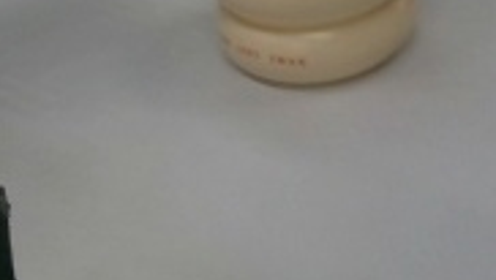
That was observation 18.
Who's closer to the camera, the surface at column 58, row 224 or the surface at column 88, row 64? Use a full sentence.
For the surface at column 58, row 224 versus the surface at column 88, row 64, closer to the camera is the surface at column 58, row 224.
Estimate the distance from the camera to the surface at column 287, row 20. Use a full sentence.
The surface at column 287, row 20 appears at a camera distance of 27.2 cm.
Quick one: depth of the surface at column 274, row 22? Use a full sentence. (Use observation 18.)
Seen from the camera, the surface at column 274, row 22 lies at a depth of 27.6 cm.
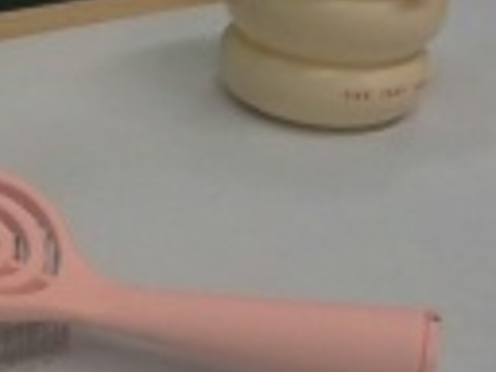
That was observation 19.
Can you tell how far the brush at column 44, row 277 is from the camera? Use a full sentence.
The distance between the lens and the brush at column 44, row 277 is 24.5 cm.
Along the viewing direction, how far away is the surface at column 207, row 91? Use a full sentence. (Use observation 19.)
The range from the camera to the surface at column 207, row 91 is 43.8 cm.
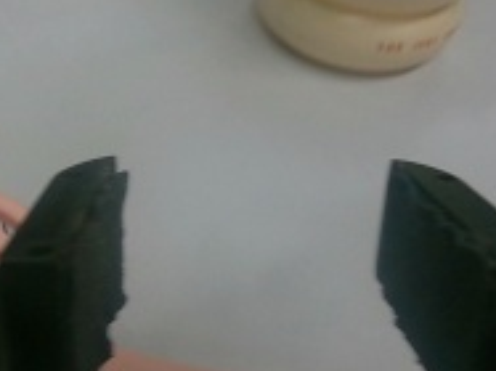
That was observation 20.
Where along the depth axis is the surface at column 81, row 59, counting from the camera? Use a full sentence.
The surface at column 81, row 59 has a depth from the camera of 26.5 cm.
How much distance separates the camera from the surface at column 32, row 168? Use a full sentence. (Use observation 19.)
Along the camera's viewing axis, the surface at column 32, row 168 is 35.1 cm out.
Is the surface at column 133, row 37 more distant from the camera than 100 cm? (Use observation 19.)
no
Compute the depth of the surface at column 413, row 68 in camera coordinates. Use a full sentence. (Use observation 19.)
The range from the camera to the surface at column 413, row 68 is 41.0 cm.
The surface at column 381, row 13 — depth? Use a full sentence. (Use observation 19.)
The surface at column 381, row 13 sits 38.1 cm from the camera.
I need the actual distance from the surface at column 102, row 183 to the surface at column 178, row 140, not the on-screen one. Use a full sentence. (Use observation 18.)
The surface at column 178, row 140 lies at a distance from the surface at column 102, row 183 of about 4.2 cm.
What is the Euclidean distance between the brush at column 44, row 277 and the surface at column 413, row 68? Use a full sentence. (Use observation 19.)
The distance separating the brush at column 44, row 277 and the surface at column 413, row 68 is roughly 22.7 cm.
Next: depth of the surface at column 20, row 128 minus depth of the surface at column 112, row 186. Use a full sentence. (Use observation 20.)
The camera's distance to the surface at column 20, row 128 is greater than its distance to the surface at column 112, row 186 by 13.8 cm.
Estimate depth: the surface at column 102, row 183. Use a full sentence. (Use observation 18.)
The surface at column 102, row 183 lies at roughly 26.7 cm from the camera.
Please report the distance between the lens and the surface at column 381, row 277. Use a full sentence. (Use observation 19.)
The distance from the camera to the surface at column 381, row 277 is 31.2 cm.
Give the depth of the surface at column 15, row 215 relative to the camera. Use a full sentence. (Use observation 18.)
From where the picture was taken, the surface at column 15, row 215 is about 25.9 cm away.
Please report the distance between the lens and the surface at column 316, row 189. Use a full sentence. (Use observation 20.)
The scene depth at the surface at column 316, row 189 is 23.2 cm.
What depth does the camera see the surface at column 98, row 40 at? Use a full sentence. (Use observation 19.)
The range from the camera to the surface at column 98, row 40 is 48.6 cm.
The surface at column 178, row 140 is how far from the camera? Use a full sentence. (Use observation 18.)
From where the picture was taken, the surface at column 178, row 140 is about 28.4 cm away.
